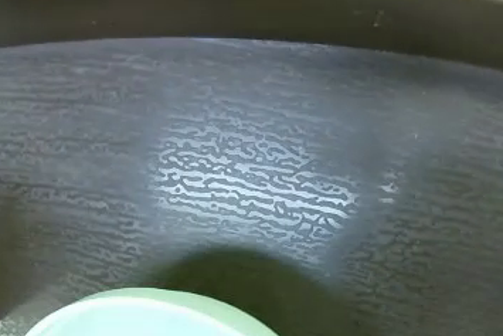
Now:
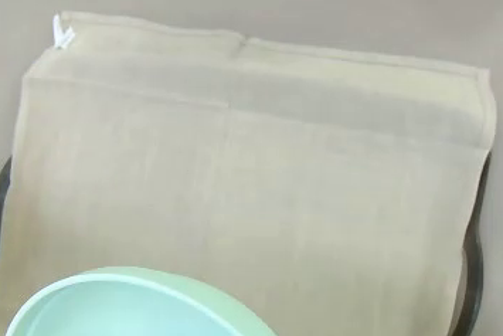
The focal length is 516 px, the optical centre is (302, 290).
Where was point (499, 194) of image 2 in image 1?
out of view
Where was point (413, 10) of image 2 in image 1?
out of view
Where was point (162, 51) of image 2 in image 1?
out of view
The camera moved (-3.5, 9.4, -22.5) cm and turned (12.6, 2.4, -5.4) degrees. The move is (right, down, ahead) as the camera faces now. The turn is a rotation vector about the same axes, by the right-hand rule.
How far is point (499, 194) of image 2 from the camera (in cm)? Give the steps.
Same point in image 1: out of view, so can't triangulate
Estimated depth ≈ 39.0 cm
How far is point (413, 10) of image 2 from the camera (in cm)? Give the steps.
Same point in image 1: out of view, so can't triangulate
Estimated depth ≈ 38.5 cm
